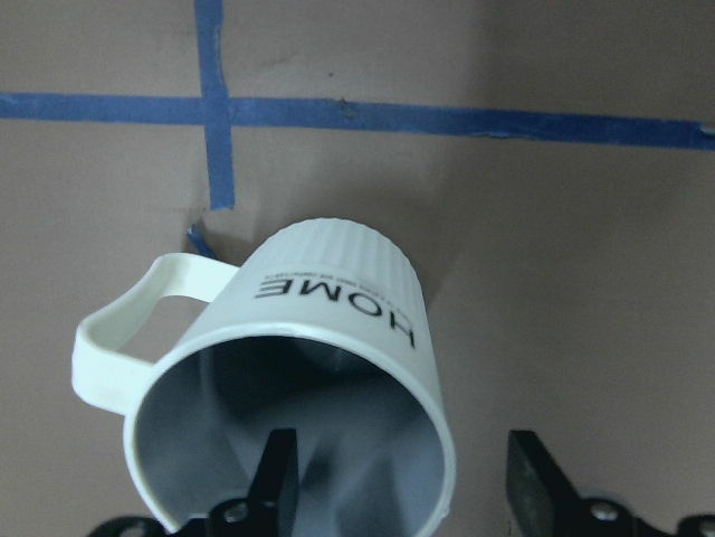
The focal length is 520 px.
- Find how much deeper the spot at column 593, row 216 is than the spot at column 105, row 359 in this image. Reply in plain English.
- Along the optical axis, the spot at column 593, row 216 is offset behind the spot at column 105, row 359 by 6.4 centimeters.
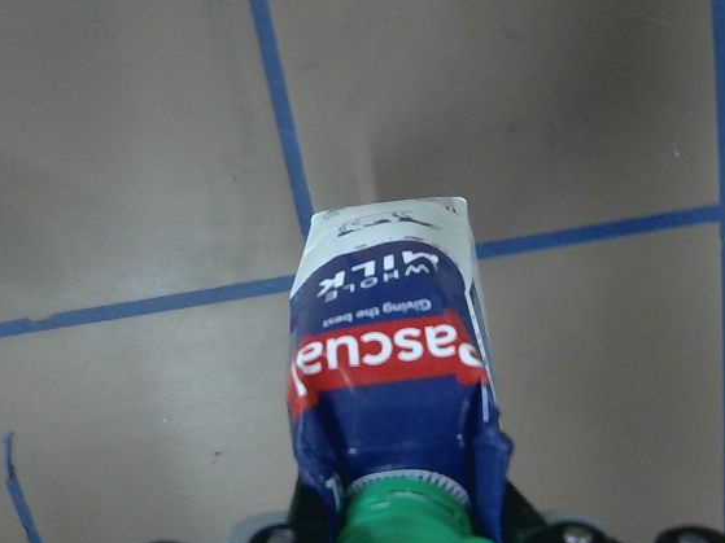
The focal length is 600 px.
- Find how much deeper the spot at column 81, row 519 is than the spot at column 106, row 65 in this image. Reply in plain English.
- Along the optical axis, the spot at column 81, row 519 is offset behind the spot at column 106, row 65 by 9.3 centimeters.
